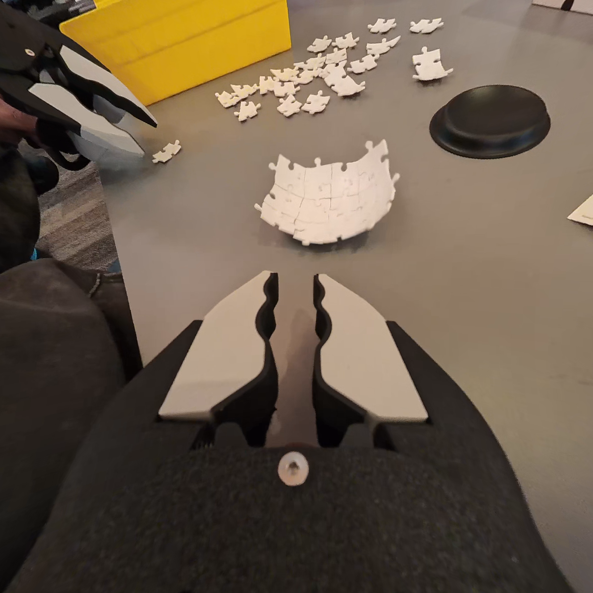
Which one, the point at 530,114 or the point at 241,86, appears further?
the point at 241,86

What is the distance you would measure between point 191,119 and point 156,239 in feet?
0.668

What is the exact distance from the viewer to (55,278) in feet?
0.708

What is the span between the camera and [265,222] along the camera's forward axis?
23.0cm

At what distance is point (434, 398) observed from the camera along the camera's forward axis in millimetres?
67

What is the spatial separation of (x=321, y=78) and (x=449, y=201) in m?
0.250

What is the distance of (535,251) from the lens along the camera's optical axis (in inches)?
6.59

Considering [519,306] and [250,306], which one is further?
[519,306]

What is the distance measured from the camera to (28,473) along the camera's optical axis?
4.56 inches

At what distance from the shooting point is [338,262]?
7.71 inches

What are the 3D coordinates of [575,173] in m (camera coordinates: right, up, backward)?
(0.209, 0.092, -0.186)

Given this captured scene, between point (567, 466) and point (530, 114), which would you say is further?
point (530, 114)

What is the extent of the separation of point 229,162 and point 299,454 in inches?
11.95

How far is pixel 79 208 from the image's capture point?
1528 mm

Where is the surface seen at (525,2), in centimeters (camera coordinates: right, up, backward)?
(27.2, 34.9, -29.6)

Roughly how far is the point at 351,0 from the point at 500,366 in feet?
1.885

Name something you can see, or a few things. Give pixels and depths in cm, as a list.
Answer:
- paper sheet (582, 213): 17.1 cm

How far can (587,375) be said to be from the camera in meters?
0.133
